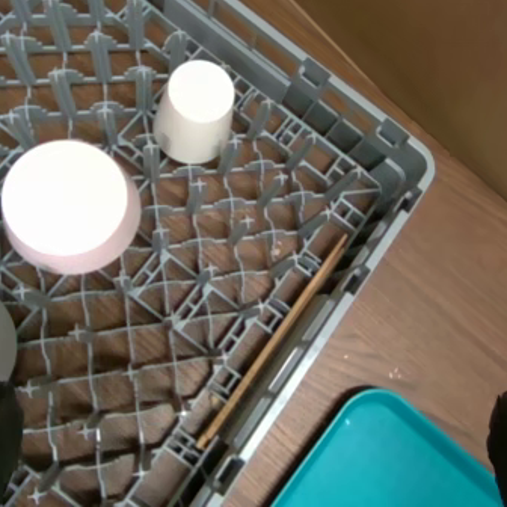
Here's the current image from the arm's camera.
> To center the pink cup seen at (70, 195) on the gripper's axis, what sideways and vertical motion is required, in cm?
left: 15.3cm / down: 7.4cm
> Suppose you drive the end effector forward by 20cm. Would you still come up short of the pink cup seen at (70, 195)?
yes
